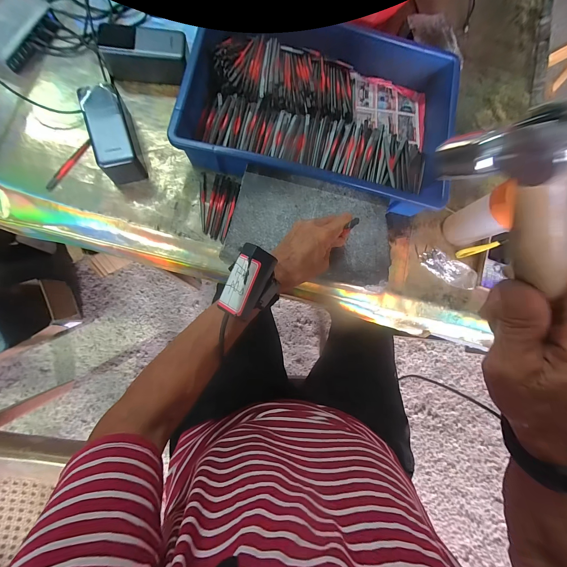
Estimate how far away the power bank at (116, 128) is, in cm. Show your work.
Edges: (96, 84), (127, 184)
True size ≈ 16.0 cm
Size in the image = √((127 - 96)² + (184 - 84)²) = 105 px
Focal length ≈ 250 px
Distance = focal length · true size / size in the image = 250 · 16.0 / 105 = 38.1 cm
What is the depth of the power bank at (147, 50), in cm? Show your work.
Edges: (98, 48), (187, 54)
True size ≈ 14.6 cm
Size in the image = √((187 - 98)² + (54 - 48)²) = 89 px
Distance = focal length · true size / size in the image = 250 · 14.6 / 89 = 41.0 cm
